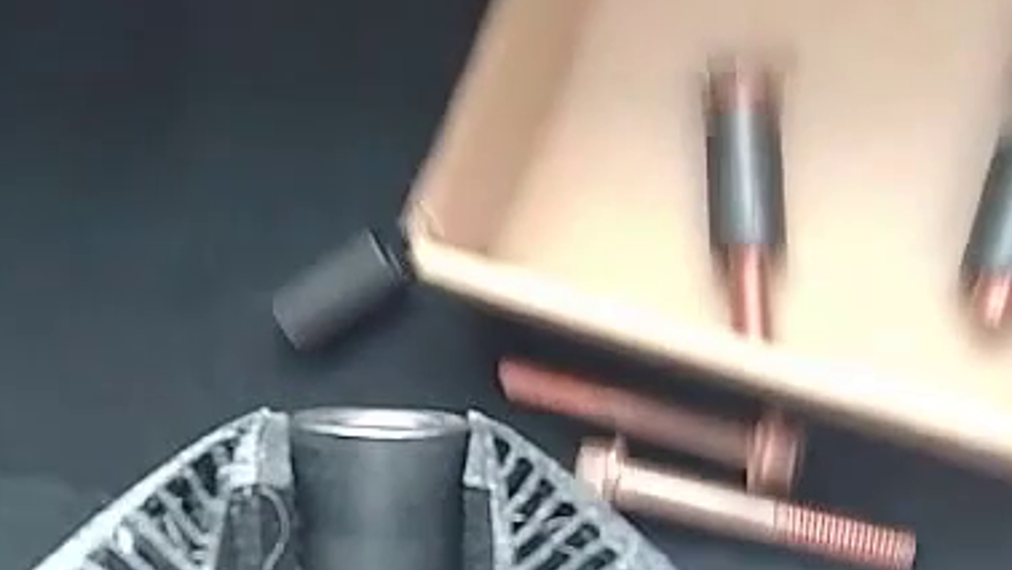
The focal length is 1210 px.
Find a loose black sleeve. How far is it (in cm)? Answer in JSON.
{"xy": [341, 290], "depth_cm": 33.1}
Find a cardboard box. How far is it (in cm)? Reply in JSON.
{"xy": [595, 100], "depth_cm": 31.9}
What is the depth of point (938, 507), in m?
0.276
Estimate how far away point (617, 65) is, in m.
0.318
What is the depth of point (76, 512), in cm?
35.9
